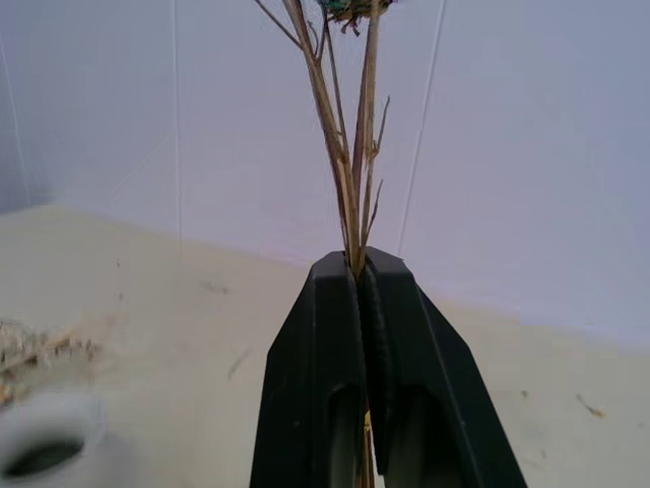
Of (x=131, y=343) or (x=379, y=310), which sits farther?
(x=131, y=343)

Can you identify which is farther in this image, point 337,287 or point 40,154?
point 40,154

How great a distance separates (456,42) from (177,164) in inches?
18.69

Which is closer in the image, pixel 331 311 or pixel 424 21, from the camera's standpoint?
pixel 331 311

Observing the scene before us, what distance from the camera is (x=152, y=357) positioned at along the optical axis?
0.419m

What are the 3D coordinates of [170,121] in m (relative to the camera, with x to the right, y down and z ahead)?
(-0.252, -0.206, 0.671)

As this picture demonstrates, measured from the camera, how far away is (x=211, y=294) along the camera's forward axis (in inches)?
21.98

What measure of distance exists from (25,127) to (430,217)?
831mm

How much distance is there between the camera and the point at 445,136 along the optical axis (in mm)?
518

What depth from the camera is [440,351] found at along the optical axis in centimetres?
6.4

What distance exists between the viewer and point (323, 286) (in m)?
0.075

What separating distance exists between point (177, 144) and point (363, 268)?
669mm

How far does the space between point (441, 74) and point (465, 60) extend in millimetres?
32

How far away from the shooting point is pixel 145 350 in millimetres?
430

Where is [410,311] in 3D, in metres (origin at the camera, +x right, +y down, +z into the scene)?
(0.016, 0.012, 0.069)

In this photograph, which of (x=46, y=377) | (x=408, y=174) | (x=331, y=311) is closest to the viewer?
(x=331, y=311)

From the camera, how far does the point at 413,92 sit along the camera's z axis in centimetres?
51.4

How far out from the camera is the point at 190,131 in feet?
2.168

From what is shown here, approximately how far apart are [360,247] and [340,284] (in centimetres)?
1.6

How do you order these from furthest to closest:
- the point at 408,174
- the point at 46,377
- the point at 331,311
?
the point at 408,174
the point at 46,377
the point at 331,311

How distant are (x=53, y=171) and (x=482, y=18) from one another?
0.831 metres

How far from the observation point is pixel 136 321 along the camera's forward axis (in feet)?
1.576

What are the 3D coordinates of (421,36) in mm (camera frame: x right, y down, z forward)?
(127, -257, 492)
